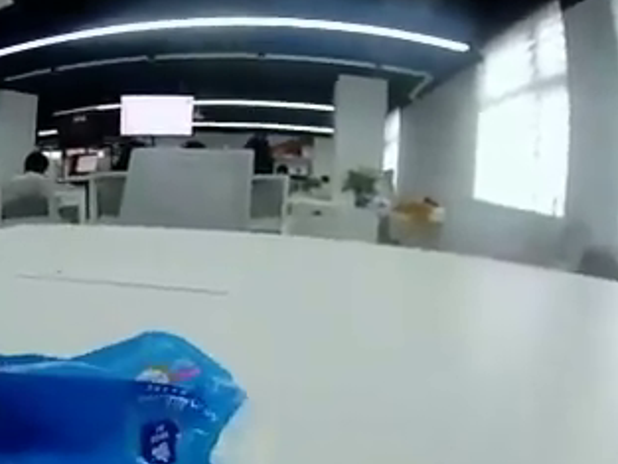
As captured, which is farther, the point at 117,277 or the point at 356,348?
the point at 117,277

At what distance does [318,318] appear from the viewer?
1.362 ft

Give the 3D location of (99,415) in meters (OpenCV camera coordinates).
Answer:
(-0.072, 0.063, 0.122)

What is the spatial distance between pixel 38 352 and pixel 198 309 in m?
0.173

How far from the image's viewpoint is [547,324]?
492 mm

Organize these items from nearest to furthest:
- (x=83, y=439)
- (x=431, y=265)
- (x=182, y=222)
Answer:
(x=83, y=439), (x=431, y=265), (x=182, y=222)

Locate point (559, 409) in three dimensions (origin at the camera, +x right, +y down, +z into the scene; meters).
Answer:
(0.203, 0.121, 0.261)

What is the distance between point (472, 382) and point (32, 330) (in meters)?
0.370

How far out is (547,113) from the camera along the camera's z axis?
2.728 meters

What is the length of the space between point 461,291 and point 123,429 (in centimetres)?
58.5

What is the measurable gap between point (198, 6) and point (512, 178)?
10.233ft

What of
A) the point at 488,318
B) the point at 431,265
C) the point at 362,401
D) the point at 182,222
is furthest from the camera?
the point at 182,222

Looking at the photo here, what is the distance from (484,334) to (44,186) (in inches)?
125.29

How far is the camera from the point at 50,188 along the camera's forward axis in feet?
8.944

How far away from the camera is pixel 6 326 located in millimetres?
291

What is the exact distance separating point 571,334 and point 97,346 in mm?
546

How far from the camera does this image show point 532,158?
293.5cm

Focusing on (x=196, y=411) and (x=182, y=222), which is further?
(x=182, y=222)

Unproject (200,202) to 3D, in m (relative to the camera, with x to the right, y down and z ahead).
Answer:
(-0.354, -0.103, 1.353)

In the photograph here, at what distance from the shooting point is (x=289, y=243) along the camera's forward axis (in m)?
0.896

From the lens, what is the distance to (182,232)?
0.936m

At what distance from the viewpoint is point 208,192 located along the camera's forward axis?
4.462 feet

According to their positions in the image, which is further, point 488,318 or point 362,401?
point 488,318
